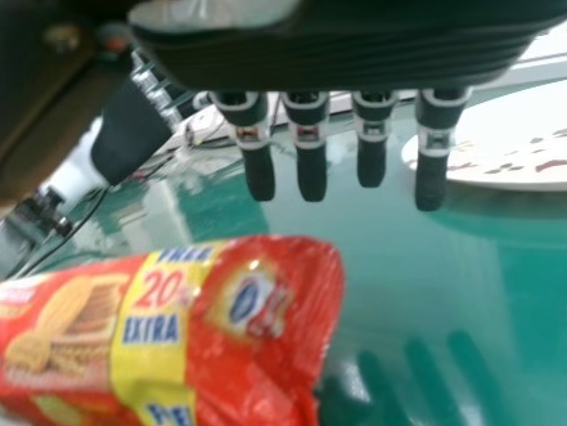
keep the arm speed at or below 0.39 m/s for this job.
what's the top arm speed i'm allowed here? the arm speed limit is 0.39 m/s.
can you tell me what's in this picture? a robot hand with dark fingers hangs over a shiny green surface, with a red and yellow biscuit packet at the lower left and part of a white plate at the right.
I'd like to know the distance between the spot at x=316, y=291 and the packet at x=157, y=339. roughly 4.9 centimetres
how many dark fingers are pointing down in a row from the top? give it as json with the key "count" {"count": 4}
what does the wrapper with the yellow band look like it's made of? it looks like thin, shiny plastic film.
Hey, which is nearer the camera, the packet at x=157, y=339 or the spot at x=316, y=291? I'd say the packet at x=157, y=339.
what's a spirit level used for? it's used to check whether a surface is perfectly horizontal or vertical.
